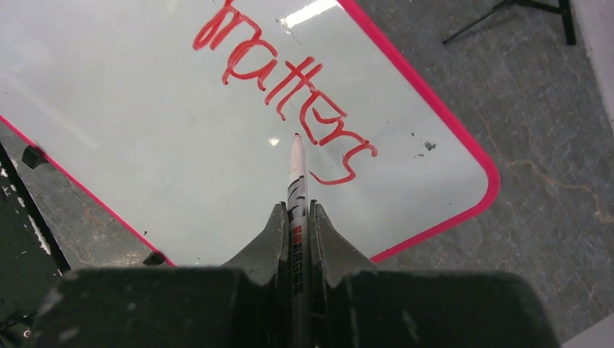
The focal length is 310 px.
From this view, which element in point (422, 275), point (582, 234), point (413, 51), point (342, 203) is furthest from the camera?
point (582, 234)

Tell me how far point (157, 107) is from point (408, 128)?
17.5 centimetres

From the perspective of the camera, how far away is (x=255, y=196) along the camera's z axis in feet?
0.784

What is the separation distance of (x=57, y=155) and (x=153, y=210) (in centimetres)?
10.9

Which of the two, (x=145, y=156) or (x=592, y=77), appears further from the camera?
(x=592, y=77)

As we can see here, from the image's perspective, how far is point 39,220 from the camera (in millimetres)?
329

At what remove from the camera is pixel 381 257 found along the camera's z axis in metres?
0.228

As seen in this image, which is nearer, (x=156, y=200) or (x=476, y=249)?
(x=156, y=200)

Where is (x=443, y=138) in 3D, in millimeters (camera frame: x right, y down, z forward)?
(77, -20, 173)

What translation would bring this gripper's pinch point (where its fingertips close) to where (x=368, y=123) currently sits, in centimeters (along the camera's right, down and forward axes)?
(3.9, -4.7, 3.3)

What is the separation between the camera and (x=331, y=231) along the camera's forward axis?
10.5cm

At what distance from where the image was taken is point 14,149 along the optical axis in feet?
1.056

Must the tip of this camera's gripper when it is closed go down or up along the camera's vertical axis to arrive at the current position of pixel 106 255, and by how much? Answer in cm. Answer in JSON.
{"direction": "down", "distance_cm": 7.1}

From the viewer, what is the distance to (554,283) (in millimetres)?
437

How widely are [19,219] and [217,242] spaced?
22.5cm

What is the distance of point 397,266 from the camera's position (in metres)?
0.397

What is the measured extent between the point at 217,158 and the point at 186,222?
86 mm

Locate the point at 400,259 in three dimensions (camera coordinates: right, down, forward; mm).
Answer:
(121, 107, 397)

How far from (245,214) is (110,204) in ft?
0.510

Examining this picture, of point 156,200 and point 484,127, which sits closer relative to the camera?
point 156,200

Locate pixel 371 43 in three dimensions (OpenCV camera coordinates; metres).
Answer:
(0.034, -0.068, 0.162)

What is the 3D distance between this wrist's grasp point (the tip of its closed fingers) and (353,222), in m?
0.081

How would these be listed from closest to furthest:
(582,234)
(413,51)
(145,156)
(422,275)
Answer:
(422,275) < (145,156) < (413,51) < (582,234)

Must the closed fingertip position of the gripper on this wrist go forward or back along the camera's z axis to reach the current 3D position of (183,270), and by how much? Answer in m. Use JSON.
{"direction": "back", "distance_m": 0.114}

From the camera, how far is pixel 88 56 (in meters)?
0.224

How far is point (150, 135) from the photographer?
0.799 ft

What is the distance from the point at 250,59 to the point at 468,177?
0.146 m
